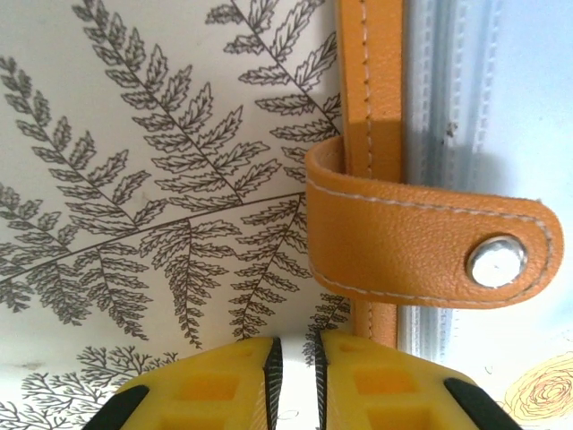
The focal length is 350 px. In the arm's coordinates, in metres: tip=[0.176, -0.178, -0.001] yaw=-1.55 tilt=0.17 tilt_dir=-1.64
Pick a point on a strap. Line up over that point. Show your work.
Strap: pixel (389, 242)
Spot straight below the gripper: (296, 343)
Gap right in the image ≈ 0.011 m
Gap up in the image ≈ 0.044 m
Image right, in the arm's axes = (cos(yaw), sin(yaw)) = (cos(-1.55), sin(-1.55)) = (0.021, -1.000)
Image up, in the arm's axes = (-sin(yaw), cos(yaw)) = (1.000, 0.021)
Move = gap right × image right + gap up × image up = 0.011 × (0.021, -1.000) + 0.044 × (1.000, 0.021) = (0.044, -0.010) m
Target = tip + move = (0.176, -0.178) + (0.044, -0.010) = (0.220, -0.188) m
Distance to move = √(0.044² + (-0.010)²) = 0.045 m
Lined up to begin with (within 0.02 m)? 0.045 ≥ 0.02, so no
